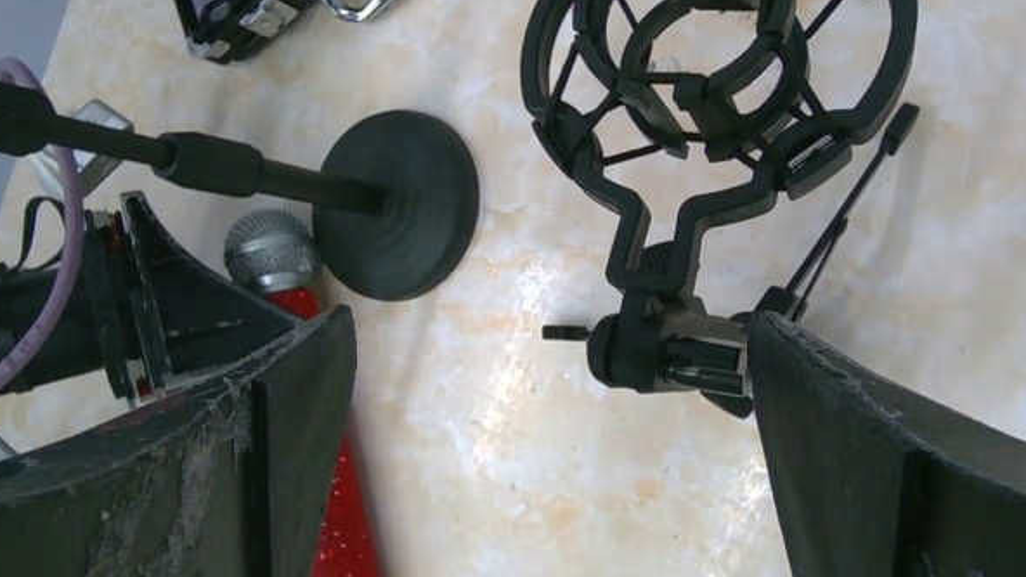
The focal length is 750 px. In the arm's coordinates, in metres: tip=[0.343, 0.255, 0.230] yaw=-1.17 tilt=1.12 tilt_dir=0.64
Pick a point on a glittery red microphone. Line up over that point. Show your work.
Glittery red microphone: at (271, 259)
Spot straight below the gripper: (587, 329)
Offset right in the picture ~ -0.267 m
Offset up in the picture ~ 0.051 m
Picture right, in the arm's axes = (cos(yaw), sin(yaw)) = (cos(-1.17), sin(-1.17)) = (0.390, -0.921)
Picture up, in the arm's axes = (-sin(yaw), cos(yaw)) = (0.921, 0.390)
Move = offset right * picture right + offset up * picture up = -0.267 * (0.390, -0.921) + 0.051 * (0.921, 0.390) = (-0.057, 0.266) m
New position = tip + move = (0.343, 0.255) + (-0.057, 0.266) = (0.286, 0.521) m
Length of the move = sqrt((-0.057)**2 + 0.266**2) = 0.272 m
Lined up already (within 0.02 m)? 0.272 >= 0.02, so no
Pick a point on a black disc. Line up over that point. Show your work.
Black disc: at (394, 252)
Spot straight below the gripper: (587, 329)
Offset right in the picture ~ -0.193 m
Offset up in the picture ~ 0.054 m
Picture right, in the arm's axes = (cos(yaw), sin(yaw)) = (cos(-1.17), sin(-1.17)) = (0.390, -0.921)
Picture up, in the arm's axes = (-sin(yaw), cos(yaw)) = (0.921, 0.390)
Move = offset right * picture right + offset up * picture up = -0.193 * (0.390, -0.921) + 0.054 * (0.921, 0.390) = (-0.026, 0.199) m
New position = tip + move = (0.343, 0.255) + (-0.026, 0.199) = (0.317, 0.454) m
Length of the move = sqrt((-0.026)**2 + 0.199**2) = 0.201 m
Lined up already (within 0.02 m)? 0.201 >= 0.02, so no
